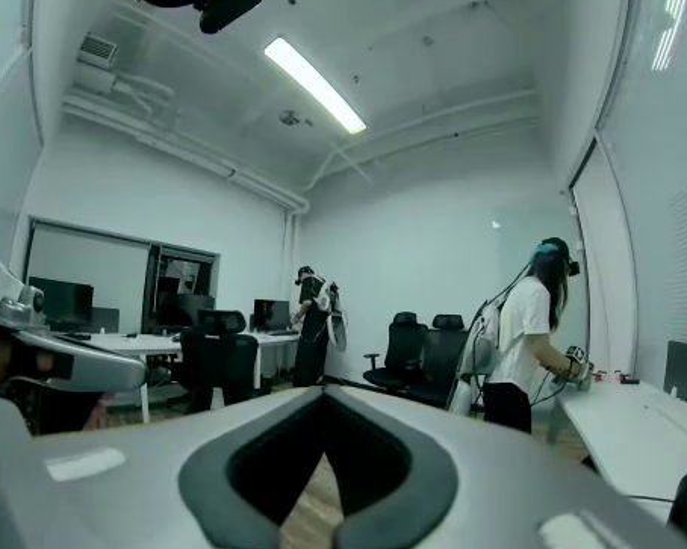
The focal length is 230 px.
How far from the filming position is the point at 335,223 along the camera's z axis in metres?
3.68

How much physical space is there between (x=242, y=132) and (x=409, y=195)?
2.51 meters

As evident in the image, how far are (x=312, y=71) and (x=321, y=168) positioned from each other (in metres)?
1.77

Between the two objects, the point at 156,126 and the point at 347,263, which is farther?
the point at 347,263

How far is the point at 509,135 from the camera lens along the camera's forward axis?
7.606ft

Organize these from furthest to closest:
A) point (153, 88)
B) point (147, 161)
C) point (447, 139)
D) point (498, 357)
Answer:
point (447, 139), point (147, 161), point (153, 88), point (498, 357)

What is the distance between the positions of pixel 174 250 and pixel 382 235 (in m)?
2.75

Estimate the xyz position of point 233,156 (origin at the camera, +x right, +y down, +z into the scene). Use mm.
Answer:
(-1385, -1527, 2548)

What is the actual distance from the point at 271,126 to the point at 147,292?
105.61 inches

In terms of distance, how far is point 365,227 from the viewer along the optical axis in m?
3.35

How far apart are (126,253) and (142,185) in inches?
32.13

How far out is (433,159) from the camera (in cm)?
287.7

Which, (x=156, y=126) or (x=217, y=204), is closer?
(x=156, y=126)

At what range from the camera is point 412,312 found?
8.967ft

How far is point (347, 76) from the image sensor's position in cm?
212.1

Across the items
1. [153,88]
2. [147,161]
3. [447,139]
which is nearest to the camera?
[153,88]

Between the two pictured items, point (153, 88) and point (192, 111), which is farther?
point (192, 111)

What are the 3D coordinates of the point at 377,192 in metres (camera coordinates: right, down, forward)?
(0.518, -1.219, 3.312)

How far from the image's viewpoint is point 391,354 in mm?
2725

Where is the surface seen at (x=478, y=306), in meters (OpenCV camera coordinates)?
(1.514, 0.350, 2.373)

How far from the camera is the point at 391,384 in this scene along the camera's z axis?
86.60 inches

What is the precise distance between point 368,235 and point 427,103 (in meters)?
1.94

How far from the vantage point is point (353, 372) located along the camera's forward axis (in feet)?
10.39
